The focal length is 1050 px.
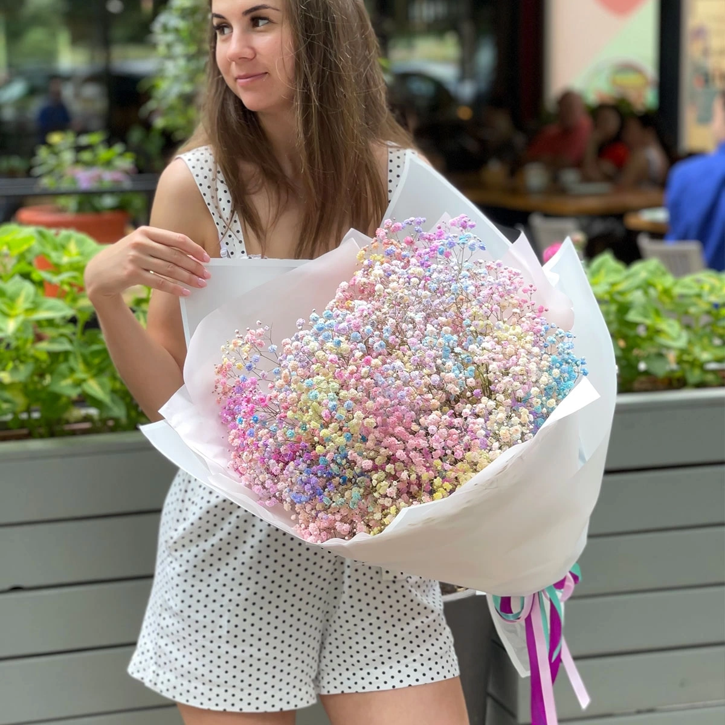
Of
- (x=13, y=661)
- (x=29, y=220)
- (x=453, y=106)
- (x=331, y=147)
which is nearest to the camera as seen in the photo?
(x=331, y=147)

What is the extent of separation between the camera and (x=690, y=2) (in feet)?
30.7

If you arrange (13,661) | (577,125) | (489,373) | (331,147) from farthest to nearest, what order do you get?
(577,125), (13,661), (331,147), (489,373)

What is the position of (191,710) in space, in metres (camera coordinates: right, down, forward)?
(-0.25, 0.50, 1.53)

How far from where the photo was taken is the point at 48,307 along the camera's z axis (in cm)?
190

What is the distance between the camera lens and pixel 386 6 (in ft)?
38.1

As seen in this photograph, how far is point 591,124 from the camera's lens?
30.0ft

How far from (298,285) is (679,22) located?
9.16 m

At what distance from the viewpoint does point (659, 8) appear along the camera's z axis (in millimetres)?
9820

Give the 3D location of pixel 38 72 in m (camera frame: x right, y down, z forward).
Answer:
(-2.83, -2.53, 9.18)

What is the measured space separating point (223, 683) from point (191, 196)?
701 millimetres

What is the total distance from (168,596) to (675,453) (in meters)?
1.08

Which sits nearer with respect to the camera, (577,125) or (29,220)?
(29,220)

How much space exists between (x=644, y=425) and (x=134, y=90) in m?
8.40

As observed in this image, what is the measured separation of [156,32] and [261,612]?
280 cm

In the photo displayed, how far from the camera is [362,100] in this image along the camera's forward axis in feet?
5.19

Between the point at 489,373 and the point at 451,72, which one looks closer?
the point at 489,373

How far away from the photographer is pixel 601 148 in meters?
8.55

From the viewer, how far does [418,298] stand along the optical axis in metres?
1.23

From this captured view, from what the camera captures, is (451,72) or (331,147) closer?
(331,147)

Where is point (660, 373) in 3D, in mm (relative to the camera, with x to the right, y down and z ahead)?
(605, 21, 2137)

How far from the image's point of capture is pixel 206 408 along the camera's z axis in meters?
1.34

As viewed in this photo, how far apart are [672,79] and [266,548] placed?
9.39m
